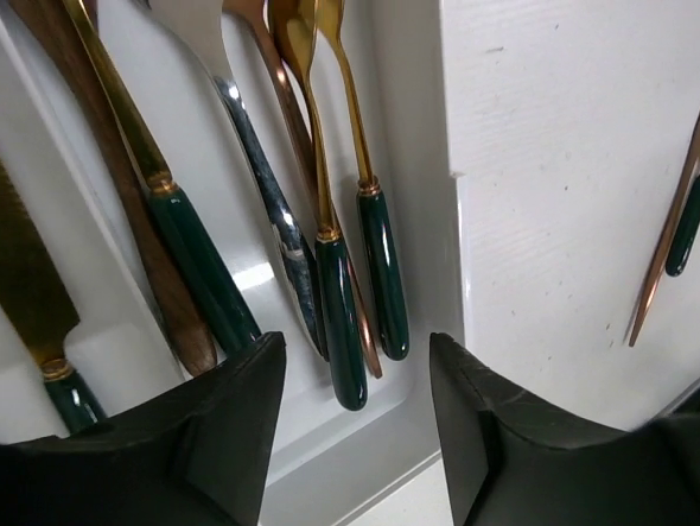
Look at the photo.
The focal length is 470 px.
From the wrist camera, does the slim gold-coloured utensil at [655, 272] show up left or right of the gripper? For the slim gold-coloured utensil at [655, 272], it's right.
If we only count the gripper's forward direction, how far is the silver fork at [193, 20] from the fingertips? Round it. Still 5 cm.
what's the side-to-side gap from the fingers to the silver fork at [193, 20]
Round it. Something like 4 cm left.
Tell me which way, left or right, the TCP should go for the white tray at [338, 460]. Left, that's it.
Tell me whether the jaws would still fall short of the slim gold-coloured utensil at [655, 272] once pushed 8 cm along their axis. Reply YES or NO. YES
